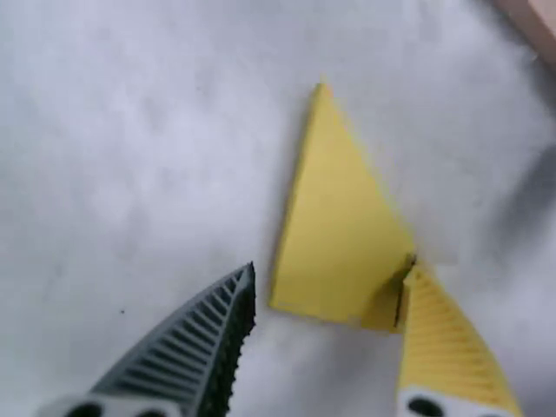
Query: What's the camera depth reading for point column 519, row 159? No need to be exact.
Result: Approx. 127 mm
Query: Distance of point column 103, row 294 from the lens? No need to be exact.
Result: Approx. 128 mm
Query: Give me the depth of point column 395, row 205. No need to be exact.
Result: Approx. 127 mm
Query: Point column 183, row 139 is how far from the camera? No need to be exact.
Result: Approx. 121 mm
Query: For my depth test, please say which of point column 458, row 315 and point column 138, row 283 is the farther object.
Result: Point column 138, row 283
